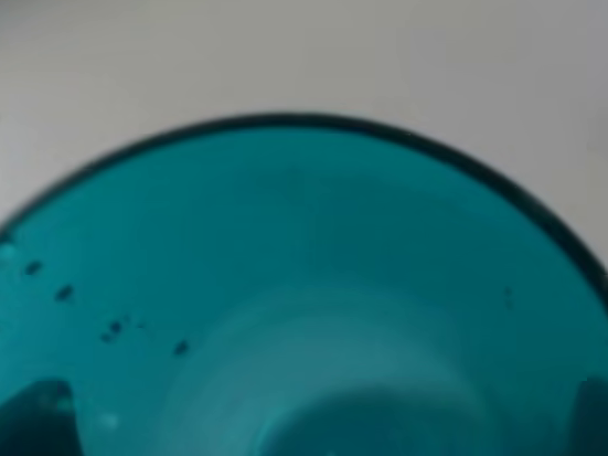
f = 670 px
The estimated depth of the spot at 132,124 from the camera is 0.213 metres.
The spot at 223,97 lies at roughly 0.215 metres from the camera.
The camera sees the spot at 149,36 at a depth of 0.228 metres.
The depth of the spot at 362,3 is 0.228 metres.
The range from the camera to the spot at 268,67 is 0.218 metres.
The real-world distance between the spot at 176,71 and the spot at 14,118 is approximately 0.053 metres.
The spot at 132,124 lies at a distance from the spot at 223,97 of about 0.030 metres.
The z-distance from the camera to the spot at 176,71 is 0.221 metres.
